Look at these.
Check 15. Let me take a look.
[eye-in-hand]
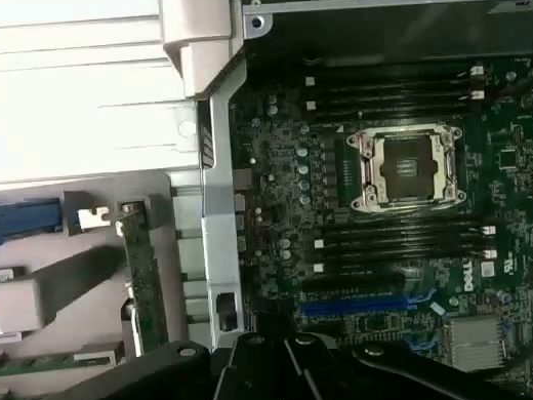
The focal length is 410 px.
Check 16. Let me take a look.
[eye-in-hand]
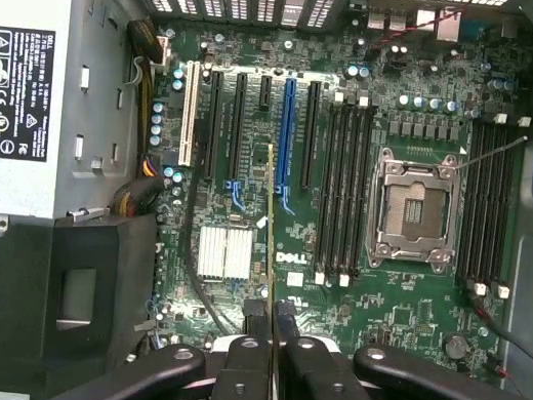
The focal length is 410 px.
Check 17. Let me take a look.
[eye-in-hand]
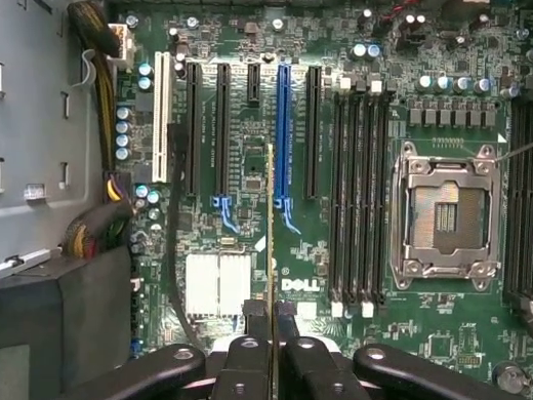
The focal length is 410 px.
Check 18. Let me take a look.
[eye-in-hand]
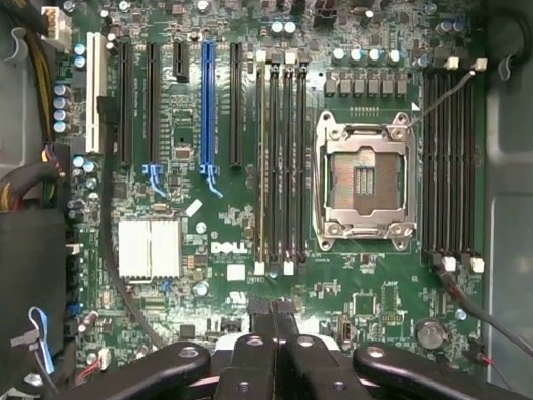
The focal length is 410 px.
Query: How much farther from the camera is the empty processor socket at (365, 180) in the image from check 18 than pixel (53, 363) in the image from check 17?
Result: 139 mm
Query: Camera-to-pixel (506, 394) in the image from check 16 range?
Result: 85 mm
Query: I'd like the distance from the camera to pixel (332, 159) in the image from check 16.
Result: 348 mm
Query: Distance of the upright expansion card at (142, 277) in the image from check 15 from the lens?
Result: 303 mm
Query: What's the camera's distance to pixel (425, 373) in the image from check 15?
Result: 92 mm
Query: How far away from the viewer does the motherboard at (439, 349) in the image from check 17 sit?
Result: 295 mm
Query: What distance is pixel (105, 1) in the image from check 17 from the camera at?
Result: 264 mm
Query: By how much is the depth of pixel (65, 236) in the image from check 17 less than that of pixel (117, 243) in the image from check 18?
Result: 87 mm
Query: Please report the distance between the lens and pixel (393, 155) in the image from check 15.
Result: 358 mm
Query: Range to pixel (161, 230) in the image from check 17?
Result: 282 mm
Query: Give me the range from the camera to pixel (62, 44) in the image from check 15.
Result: 356 mm
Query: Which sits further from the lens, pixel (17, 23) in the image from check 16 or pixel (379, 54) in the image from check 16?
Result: pixel (379, 54) in the image from check 16
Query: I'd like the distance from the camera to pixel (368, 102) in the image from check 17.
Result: 278 mm
